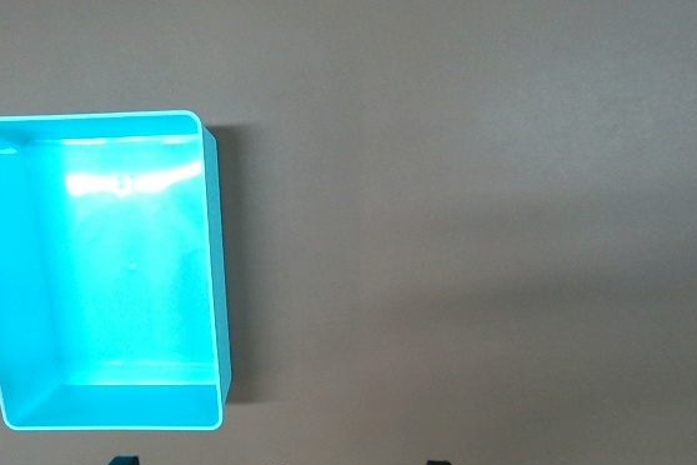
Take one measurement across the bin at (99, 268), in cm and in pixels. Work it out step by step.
Physical size ≈ 32.5 cm
Edges: (81, 114), (100, 429)
Size in the image = √((100 − 81)² + (429 − 114)²) = 316 px
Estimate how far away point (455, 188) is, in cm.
54.9
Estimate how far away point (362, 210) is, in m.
0.558
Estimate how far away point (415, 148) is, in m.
0.540
